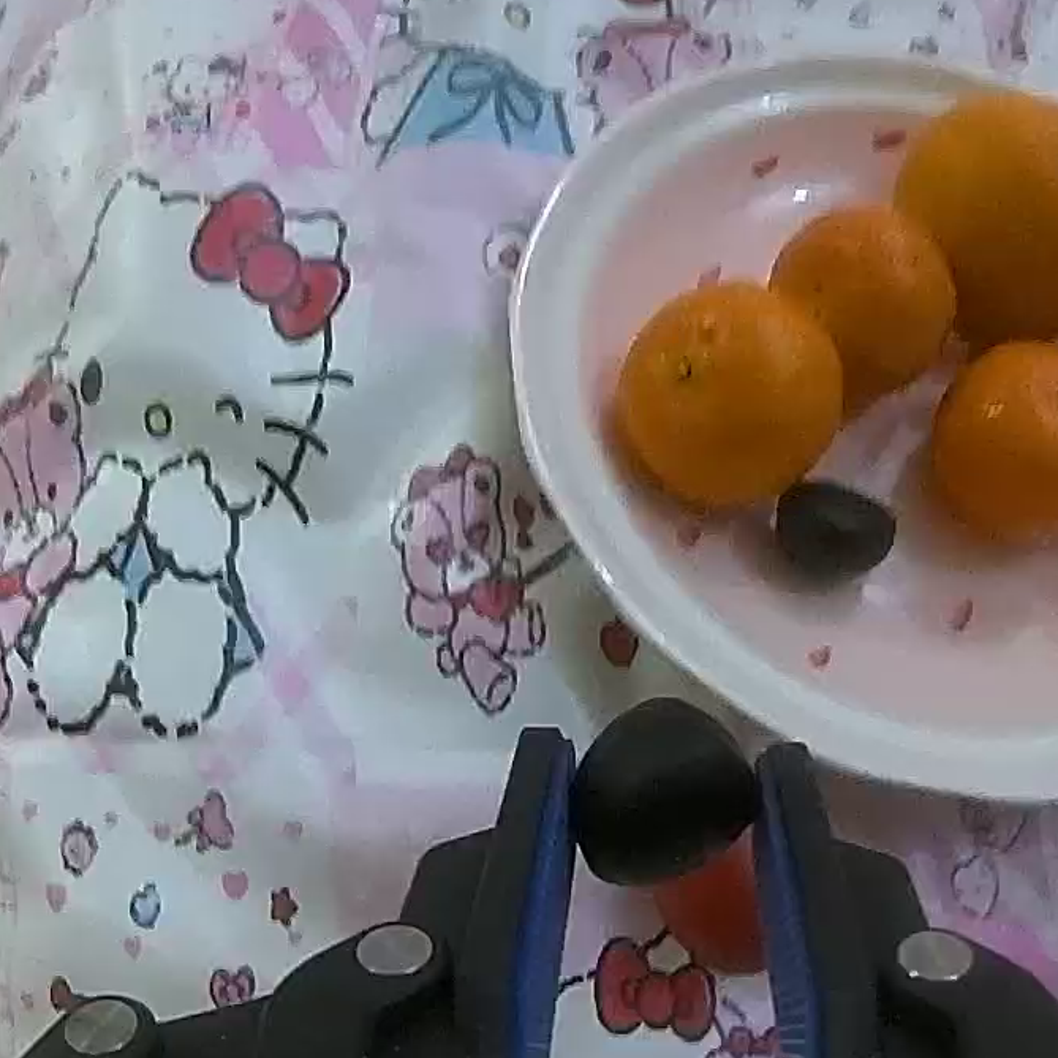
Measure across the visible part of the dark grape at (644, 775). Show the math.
Real span ≈ 2.1 cm
Endpoints: (611, 723), (701, 863)
Span in the image = √((701 − 611)² + (863 − 723)²) = 166 px
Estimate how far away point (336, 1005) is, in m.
0.070
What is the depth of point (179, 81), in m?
0.226
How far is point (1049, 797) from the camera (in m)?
0.160
